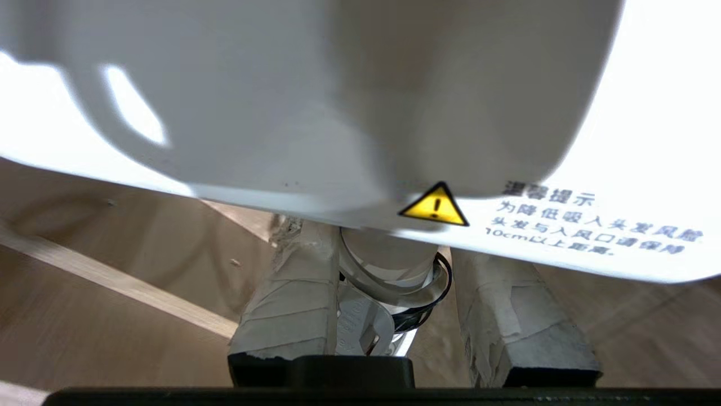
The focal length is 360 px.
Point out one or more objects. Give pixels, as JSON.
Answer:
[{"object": "dryer", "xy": [316, 96]}]

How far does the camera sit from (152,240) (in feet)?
0.870

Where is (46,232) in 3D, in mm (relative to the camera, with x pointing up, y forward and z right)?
(-19, 214, -185)

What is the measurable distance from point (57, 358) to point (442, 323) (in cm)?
32.9

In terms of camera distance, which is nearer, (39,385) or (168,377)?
(39,385)

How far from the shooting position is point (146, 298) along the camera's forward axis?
24.5 centimetres

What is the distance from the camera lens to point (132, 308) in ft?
0.781

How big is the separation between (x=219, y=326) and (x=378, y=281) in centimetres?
20.2

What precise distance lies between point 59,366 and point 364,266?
7.43 inches

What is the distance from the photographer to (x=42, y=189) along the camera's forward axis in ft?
0.741

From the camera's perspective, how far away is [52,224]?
219mm

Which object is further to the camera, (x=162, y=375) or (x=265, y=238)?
(x=265, y=238)

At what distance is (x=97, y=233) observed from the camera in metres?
0.237

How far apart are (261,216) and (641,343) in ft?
1.105

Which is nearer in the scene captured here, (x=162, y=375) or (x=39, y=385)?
(x=39, y=385)

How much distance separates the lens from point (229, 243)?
1.068 ft

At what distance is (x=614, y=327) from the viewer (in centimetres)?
27.7

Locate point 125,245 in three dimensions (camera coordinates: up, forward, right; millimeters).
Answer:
(-30, 246, -159)
